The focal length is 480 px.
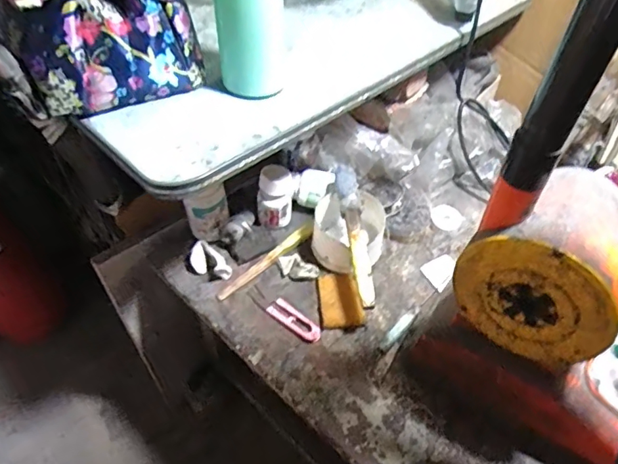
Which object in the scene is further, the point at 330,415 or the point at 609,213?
the point at 330,415

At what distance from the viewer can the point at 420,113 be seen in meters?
0.66

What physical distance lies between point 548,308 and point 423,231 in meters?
0.28

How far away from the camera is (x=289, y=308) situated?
568 millimetres

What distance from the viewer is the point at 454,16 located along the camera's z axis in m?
0.65

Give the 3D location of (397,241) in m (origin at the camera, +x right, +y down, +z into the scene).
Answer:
(0.117, 0.013, 0.632)

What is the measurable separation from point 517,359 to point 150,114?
0.44 meters

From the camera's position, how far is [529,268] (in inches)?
14.08

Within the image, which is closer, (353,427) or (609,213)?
(609,213)

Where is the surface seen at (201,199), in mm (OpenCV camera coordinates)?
(-123, -37, 576)

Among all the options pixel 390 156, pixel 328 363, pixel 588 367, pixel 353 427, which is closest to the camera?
pixel 588 367

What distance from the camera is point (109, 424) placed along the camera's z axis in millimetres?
860

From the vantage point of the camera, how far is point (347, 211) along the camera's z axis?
57.2cm

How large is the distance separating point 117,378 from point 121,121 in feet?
1.94

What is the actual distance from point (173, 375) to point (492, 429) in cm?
52.8

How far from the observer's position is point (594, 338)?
35.8cm

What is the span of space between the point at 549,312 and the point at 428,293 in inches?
8.81

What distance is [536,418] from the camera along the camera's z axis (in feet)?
1.42

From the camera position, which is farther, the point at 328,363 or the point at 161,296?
the point at 161,296

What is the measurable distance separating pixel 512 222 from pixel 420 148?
12.72 inches

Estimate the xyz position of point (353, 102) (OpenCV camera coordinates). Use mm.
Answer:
(49, -141, 528)

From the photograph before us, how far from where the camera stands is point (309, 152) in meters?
0.66

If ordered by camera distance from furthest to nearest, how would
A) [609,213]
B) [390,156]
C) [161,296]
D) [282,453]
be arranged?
[282,453] → [161,296] → [390,156] → [609,213]
